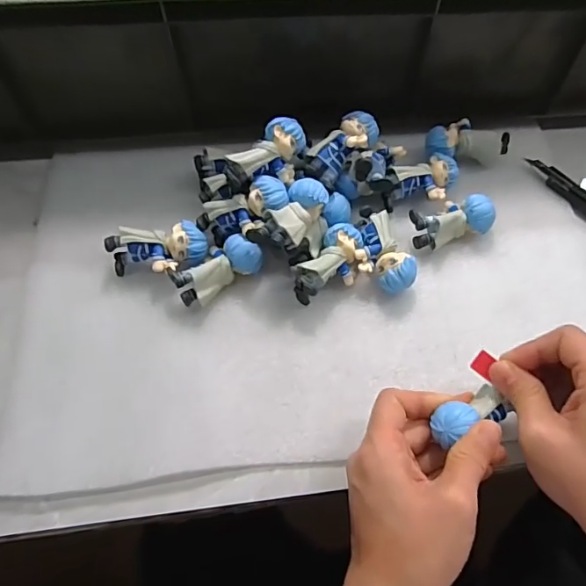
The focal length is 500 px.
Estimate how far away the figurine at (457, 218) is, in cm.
36.7
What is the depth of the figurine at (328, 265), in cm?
34.1
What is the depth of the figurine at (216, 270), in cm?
33.9
